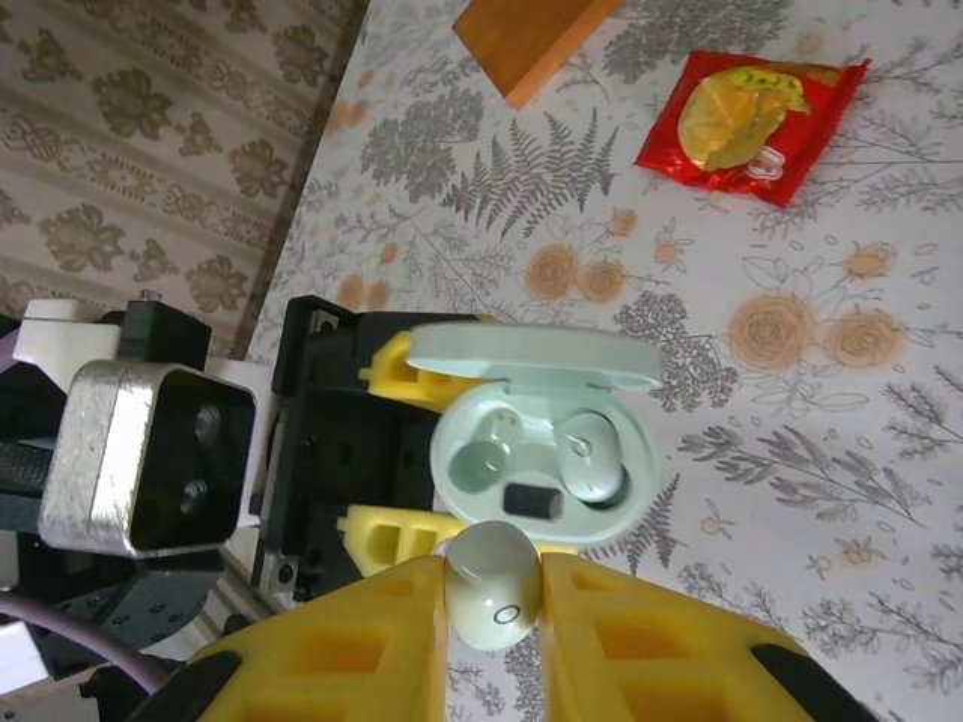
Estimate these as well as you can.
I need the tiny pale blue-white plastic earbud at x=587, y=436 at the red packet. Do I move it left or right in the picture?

right

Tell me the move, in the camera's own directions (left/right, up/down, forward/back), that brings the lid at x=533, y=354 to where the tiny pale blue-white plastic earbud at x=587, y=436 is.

right: 0.6in / down: 0.8in / forward: 1.0in

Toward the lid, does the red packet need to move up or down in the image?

down

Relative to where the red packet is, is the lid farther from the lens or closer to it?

closer

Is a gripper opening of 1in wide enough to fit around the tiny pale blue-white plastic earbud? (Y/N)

Y

